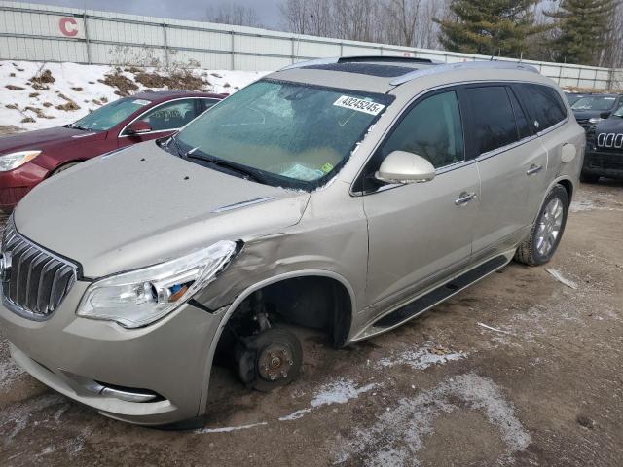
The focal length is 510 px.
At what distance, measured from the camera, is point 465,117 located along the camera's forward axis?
3.54m

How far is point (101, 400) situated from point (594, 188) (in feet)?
30.4

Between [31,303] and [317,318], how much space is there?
4.97 feet

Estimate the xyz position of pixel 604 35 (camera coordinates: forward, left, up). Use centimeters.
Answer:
(5369, -3081, 2087)

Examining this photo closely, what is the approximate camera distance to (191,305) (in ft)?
7.06

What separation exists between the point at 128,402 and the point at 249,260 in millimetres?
810

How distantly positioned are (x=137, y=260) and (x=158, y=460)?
3.14 ft

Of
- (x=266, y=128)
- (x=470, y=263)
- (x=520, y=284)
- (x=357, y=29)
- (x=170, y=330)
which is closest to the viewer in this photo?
(x=170, y=330)

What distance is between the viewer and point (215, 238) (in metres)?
2.27

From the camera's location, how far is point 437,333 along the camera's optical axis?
12.0 ft

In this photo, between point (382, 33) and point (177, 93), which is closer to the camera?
point (177, 93)

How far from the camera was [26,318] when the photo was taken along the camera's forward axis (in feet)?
7.39

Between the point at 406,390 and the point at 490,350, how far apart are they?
824 millimetres

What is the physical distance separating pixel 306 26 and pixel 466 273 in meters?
54.2

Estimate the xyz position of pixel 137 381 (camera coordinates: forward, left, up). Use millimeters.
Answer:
(2152, 734, -627)

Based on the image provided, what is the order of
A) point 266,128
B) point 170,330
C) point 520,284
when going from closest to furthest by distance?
point 170,330 < point 266,128 < point 520,284

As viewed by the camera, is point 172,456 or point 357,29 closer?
point 172,456

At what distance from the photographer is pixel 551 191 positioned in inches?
183

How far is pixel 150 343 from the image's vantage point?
2.09 m

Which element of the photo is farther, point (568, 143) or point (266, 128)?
point (568, 143)

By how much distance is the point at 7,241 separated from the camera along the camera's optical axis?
258 cm

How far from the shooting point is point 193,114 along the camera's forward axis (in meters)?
7.20

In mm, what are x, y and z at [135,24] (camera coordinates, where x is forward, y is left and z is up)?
(21047, 7255, 8622)
